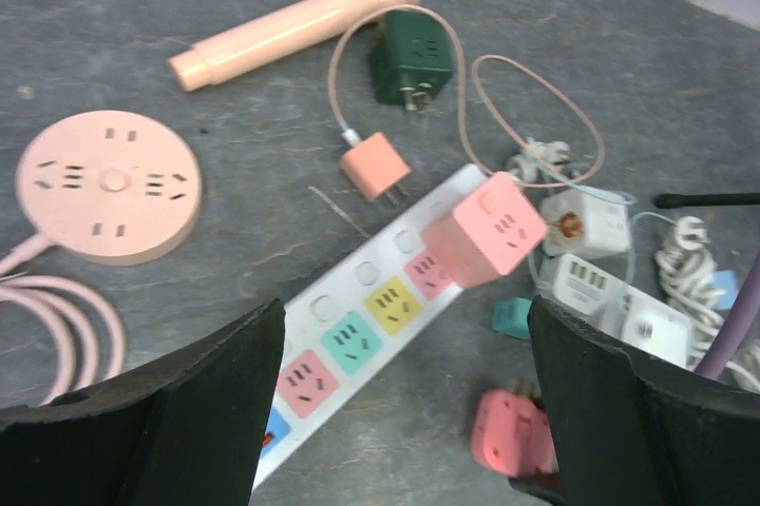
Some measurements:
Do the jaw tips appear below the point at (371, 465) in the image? no
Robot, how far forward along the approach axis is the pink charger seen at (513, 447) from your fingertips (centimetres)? 2.1 cm
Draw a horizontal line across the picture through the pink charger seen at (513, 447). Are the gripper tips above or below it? above
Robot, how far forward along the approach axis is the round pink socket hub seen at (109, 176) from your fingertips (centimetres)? 14.3 cm
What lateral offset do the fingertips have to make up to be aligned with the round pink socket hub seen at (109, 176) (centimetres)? 19.2 cm to the left
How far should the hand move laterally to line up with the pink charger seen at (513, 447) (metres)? 0.074 m to the right
